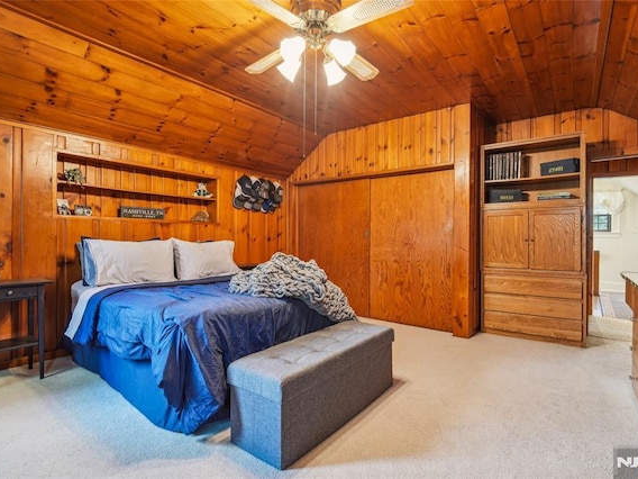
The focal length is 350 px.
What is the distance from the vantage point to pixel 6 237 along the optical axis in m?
2.68

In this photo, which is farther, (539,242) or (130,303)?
(539,242)

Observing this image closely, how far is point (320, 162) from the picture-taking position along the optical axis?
4.61m

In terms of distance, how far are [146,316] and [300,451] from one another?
1056mm

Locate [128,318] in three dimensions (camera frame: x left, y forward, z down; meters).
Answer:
(1.09, 2.03, 0.46)

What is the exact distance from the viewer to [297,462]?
5.14 feet

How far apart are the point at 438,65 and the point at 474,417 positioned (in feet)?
8.10

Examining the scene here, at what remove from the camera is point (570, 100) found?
3.30 meters

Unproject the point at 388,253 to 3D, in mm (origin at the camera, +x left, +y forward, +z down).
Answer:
(-828, 4160, 166)

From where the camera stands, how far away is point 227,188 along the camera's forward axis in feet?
13.8

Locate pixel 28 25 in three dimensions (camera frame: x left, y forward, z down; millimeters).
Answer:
(1750, 2145, -1292)

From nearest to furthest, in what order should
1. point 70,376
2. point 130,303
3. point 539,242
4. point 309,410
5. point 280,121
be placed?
point 309,410, point 130,303, point 70,376, point 539,242, point 280,121

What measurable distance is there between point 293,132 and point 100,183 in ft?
6.86

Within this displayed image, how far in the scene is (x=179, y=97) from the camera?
3038 mm

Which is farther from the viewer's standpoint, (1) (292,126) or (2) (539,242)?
(1) (292,126)

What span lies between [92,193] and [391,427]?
3.15 meters

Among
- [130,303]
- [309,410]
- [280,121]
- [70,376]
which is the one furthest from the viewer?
[280,121]

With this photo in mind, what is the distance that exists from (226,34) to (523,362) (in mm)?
3270

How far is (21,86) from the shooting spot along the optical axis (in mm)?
2461

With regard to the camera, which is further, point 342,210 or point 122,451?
point 342,210

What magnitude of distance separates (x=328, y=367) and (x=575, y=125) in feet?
12.0

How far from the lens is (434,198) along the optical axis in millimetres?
3836

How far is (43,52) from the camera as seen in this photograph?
90.1 inches
